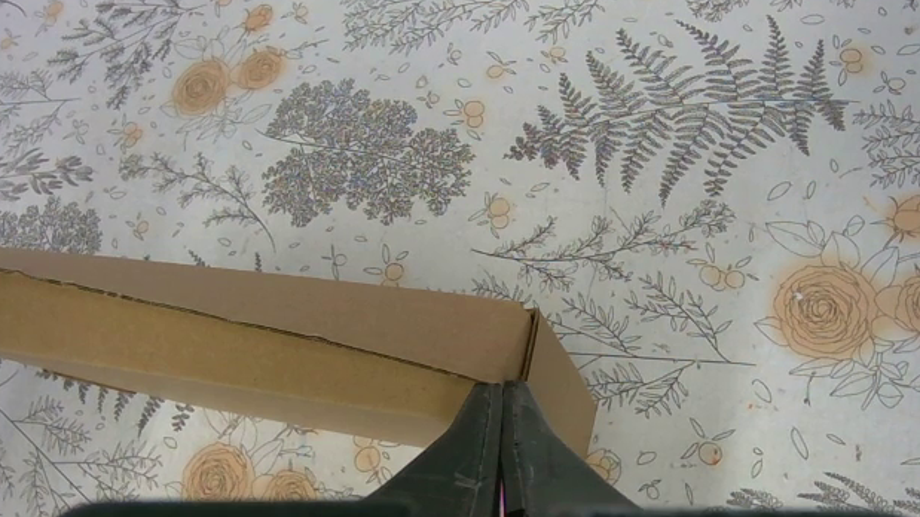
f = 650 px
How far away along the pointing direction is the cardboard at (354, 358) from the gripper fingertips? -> Approx. 1.3 centimeters.
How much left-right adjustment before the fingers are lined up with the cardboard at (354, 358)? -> Probably 3.7 centimeters to the left.
